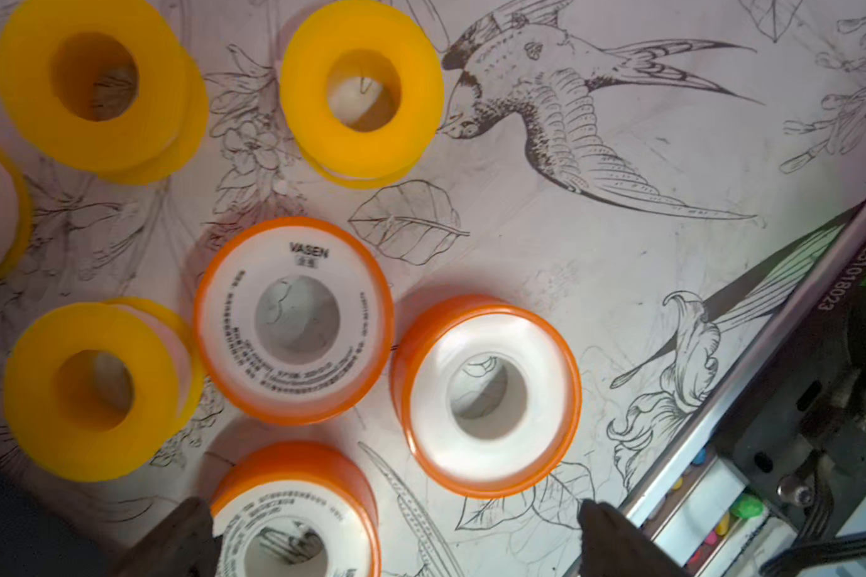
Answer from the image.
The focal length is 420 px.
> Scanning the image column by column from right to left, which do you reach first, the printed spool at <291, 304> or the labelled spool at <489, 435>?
the labelled spool
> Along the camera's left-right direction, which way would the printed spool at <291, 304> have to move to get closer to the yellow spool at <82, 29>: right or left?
left
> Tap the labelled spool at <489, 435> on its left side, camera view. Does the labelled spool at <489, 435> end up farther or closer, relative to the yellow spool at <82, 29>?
farther
